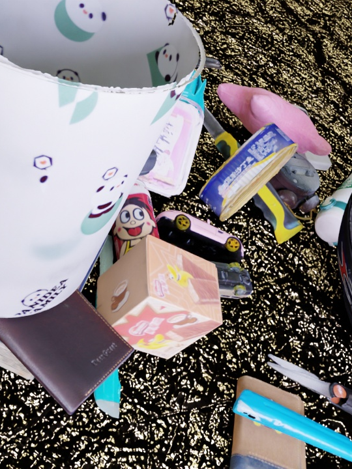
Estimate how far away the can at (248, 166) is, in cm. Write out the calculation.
Endpoints: (209, 208), (286, 135)
Physical size ~ 14.6 cm
Size in the image = sqrt((286 - 209)**2 + (208 - 135)**2) = 106 px
Focal length ~ 600 px
Distance from the camera = focal length * physical size / size in the image = 600 * 14.6 / 106 = 82.6 cm
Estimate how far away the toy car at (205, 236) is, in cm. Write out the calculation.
Endpoints: (156, 218), (243, 258)
Physical size ~ 12.1 cm
Size in the image = sqrt((243 - 156)**2 + (258 - 218)**2) = 96 px
Distance from the camera = focal length * physical size / size in the image = 600 * 12.1 / 96 = 75.6 cm
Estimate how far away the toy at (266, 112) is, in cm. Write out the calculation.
Endpoints: (220, 99), (328, 143)
Physical size ~ 18.9 cm
Size in the image = sqrt((328 - 220)**2 + (143 - 99)**2) = 117 px
Distance from the camera = focal length * physical size / size in the image = 600 * 18.9 / 117 = 96.9 cm
